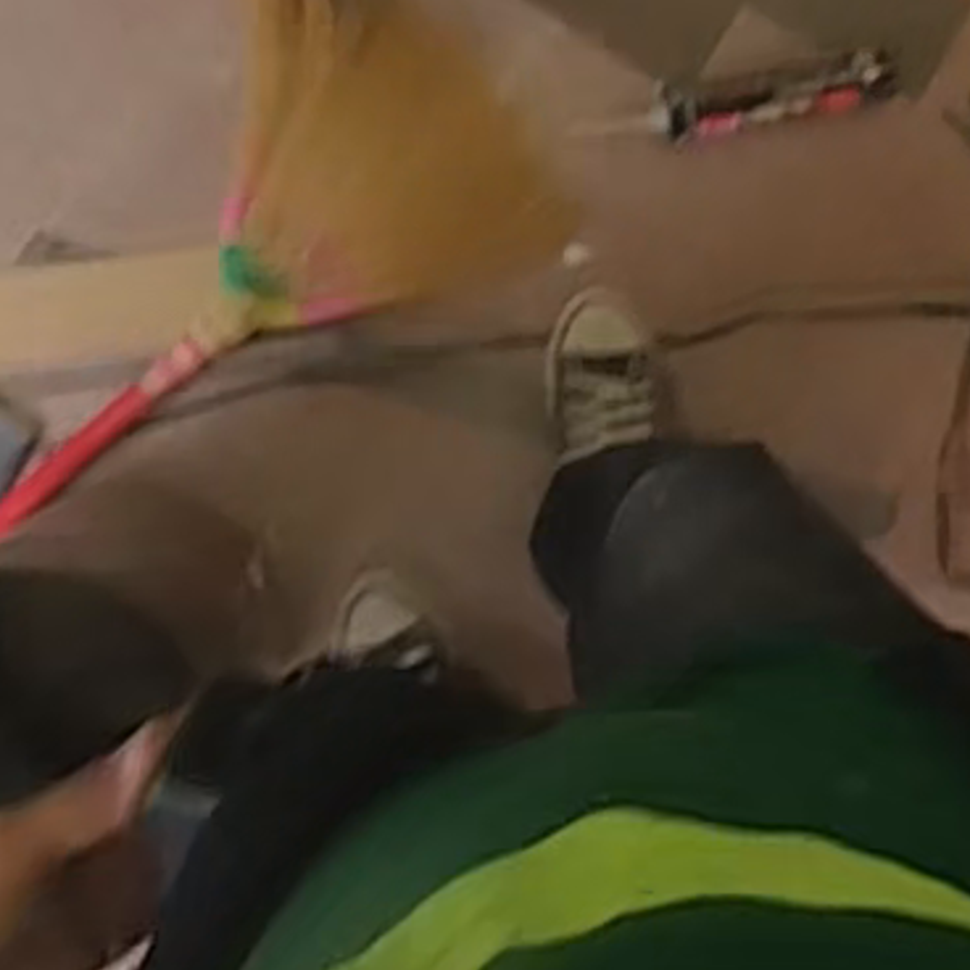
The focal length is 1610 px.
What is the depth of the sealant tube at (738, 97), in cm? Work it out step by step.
Edge pixels: (577, 134), (898, 73)
Real size ~ 30.2 cm
Apparent size = sqrt((898 - 577)**2 + (134 - 73)**2) = 327 px
Depth = focal length * real size / apparent size = 1610 * 30.2 / 327 = 148.7 cm
